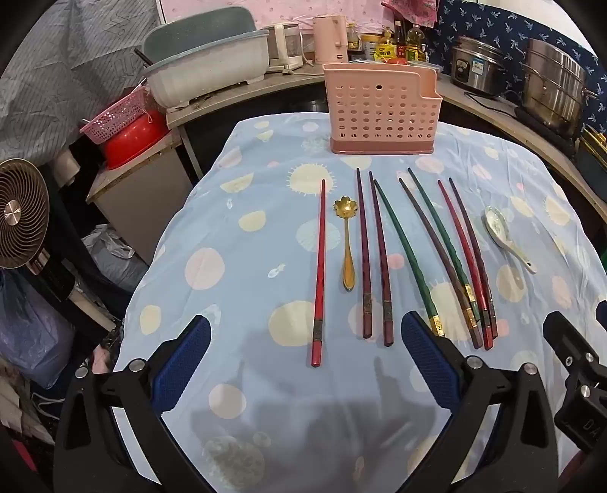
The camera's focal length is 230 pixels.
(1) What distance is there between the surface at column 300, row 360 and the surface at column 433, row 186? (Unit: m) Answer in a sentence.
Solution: The estimated distance from the surface at column 433, row 186 to the surface at column 300, row 360 is 0.285 m.
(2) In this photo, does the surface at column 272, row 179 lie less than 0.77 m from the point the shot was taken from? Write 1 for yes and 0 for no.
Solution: 1
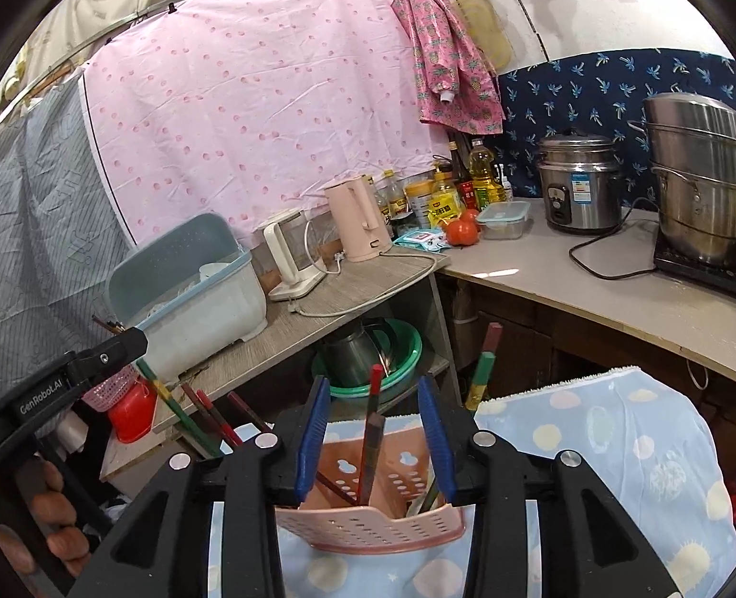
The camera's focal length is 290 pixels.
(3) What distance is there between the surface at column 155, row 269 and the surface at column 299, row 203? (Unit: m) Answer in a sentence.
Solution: The estimated distance from the surface at column 299, row 203 to the surface at column 155, row 269 is 0.484 m.
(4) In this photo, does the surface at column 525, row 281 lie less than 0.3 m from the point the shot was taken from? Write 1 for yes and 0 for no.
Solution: 0
